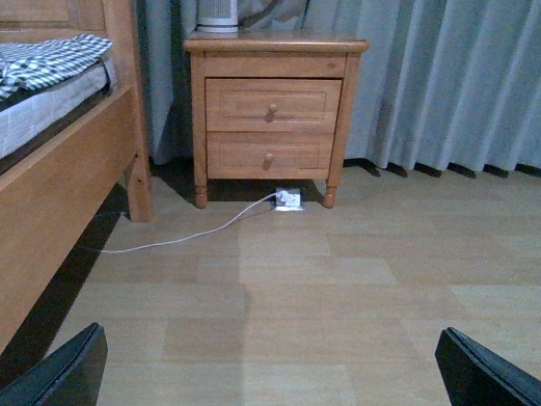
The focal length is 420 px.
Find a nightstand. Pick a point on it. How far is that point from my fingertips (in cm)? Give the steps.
Where the fingertips would meet: at (268, 342), depth: about 10.2 cm
Nightstand: at (272, 92), depth: about 113.4 cm
Forward = object depth - fingertip depth = 113.4 - 10.2 = 103.2 cm
Right of the fingertips: about 10.2 cm
Down from the fingertips: about -46.6 cm
Distance = sqrt(forward^2 + right^2 + down^2) = sqrt(103.2^2 + 10.2^2 + (-46.6)^2) = 113.7 cm
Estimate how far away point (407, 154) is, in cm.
153.4
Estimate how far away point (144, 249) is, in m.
1.118
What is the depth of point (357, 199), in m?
1.400
